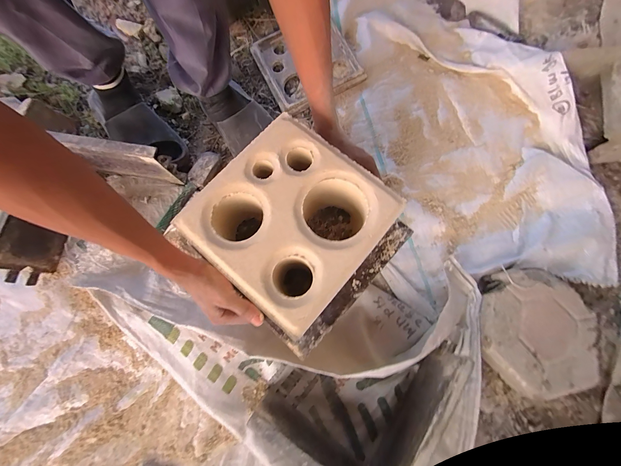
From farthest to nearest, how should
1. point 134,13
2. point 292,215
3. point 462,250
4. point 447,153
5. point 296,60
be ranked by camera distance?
point 134,13 → point 447,153 → point 462,250 → point 296,60 → point 292,215

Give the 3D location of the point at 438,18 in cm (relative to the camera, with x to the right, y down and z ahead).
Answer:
(29.9, -50.2, 61.7)

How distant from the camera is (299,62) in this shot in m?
0.340

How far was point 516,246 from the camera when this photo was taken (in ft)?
1.618

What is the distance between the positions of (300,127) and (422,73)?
0.431 meters

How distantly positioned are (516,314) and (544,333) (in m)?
0.051

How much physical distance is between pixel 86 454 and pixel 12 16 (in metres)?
0.622

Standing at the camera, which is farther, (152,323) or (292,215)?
(152,323)

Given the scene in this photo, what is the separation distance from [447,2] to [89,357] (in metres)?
1.054

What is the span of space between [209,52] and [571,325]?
715mm

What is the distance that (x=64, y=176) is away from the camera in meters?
0.244

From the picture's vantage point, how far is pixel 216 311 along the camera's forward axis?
1.137 ft

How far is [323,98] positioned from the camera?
14.04 inches

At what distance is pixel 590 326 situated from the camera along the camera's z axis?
0.425 m

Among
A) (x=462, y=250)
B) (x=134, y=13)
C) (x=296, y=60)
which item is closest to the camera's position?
(x=296, y=60)

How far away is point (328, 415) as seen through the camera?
42.6 cm

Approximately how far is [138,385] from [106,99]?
0.526 meters

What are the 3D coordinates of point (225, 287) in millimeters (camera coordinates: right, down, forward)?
(-111, 71, 342)

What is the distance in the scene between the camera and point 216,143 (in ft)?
1.832

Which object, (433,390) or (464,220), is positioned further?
(464,220)

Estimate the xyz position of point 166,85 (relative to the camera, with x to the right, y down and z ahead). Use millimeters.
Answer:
(-325, -331, 592)

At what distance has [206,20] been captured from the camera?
35.3 cm

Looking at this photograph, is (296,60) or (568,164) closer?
(296,60)
